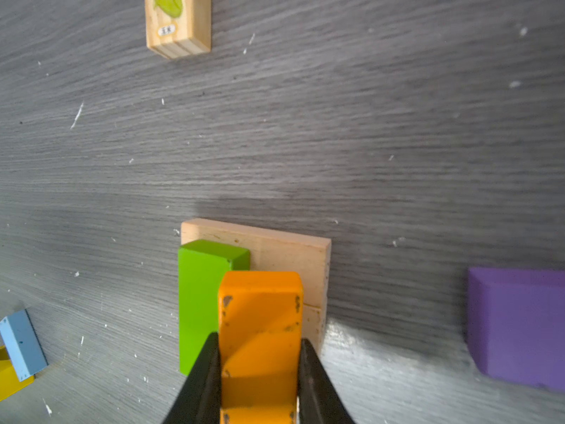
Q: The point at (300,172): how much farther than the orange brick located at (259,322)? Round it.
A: approx. 3 cm
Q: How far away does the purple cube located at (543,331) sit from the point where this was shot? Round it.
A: approx. 8 cm
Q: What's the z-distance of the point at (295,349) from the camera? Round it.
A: approx. 8 cm
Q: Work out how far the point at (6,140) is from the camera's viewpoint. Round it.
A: approx. 20 cm
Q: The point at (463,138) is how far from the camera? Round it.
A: approx. 9 cm
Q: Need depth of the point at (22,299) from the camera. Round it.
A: approx. 23 cm
